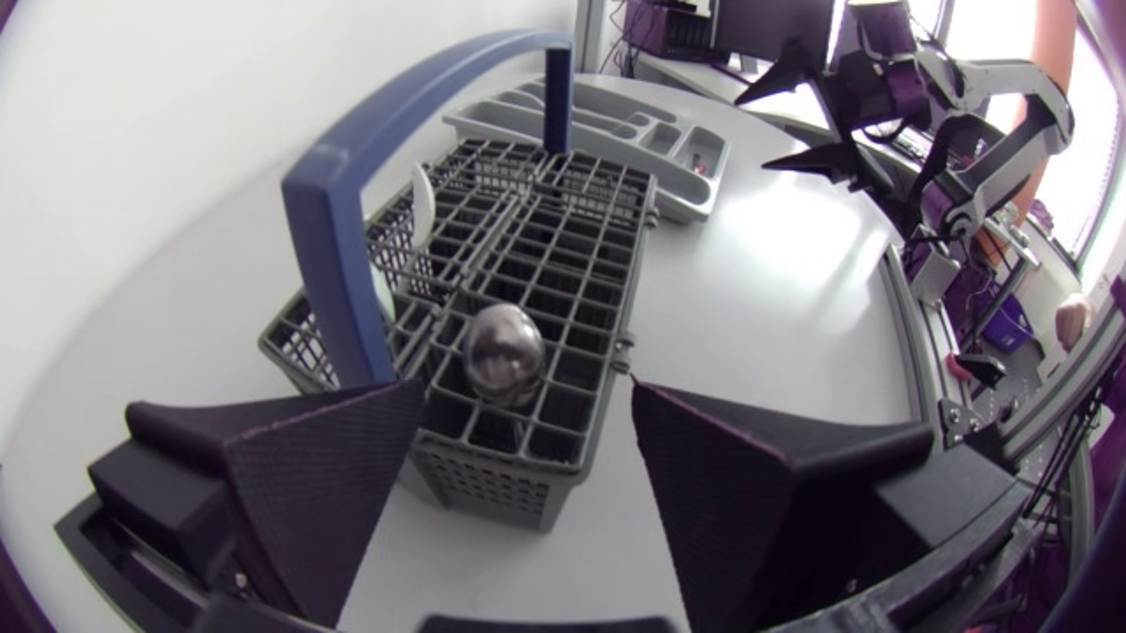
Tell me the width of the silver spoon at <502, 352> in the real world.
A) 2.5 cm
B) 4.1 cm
A
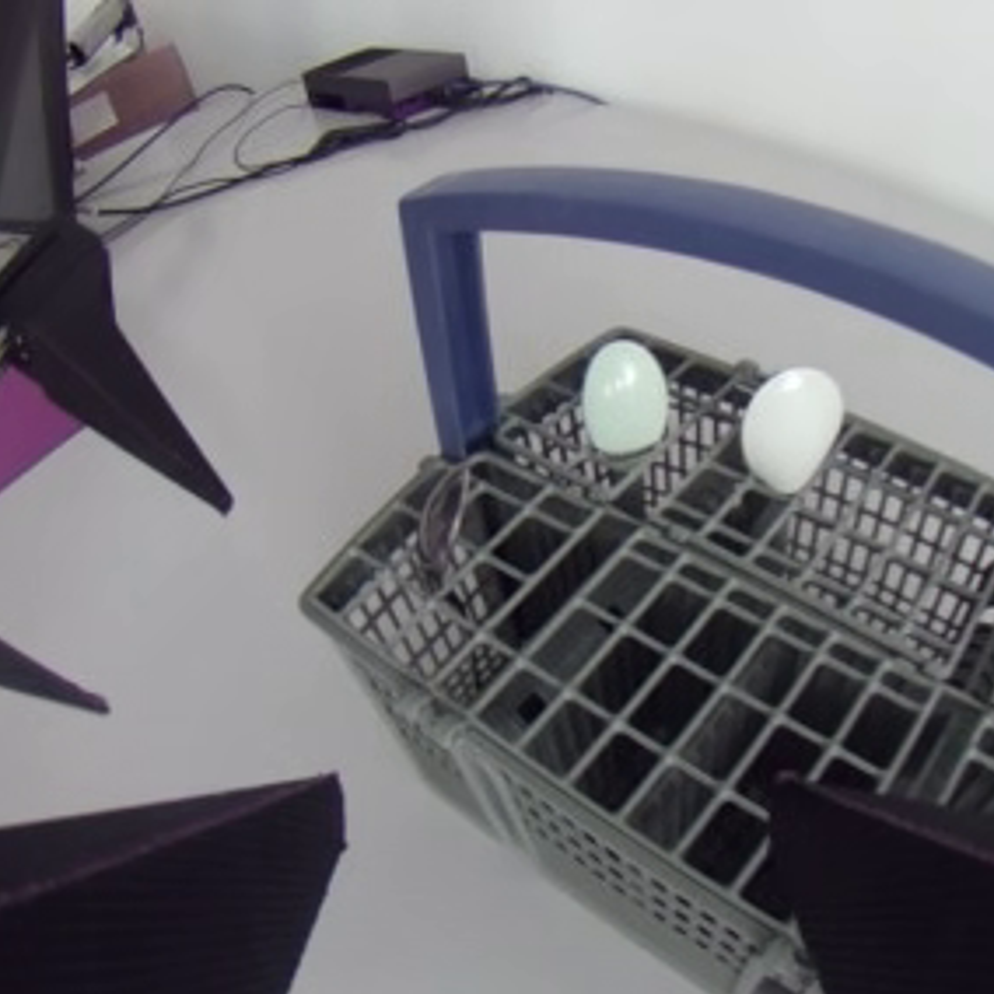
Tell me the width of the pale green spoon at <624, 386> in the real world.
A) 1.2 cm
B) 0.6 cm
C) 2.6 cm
C
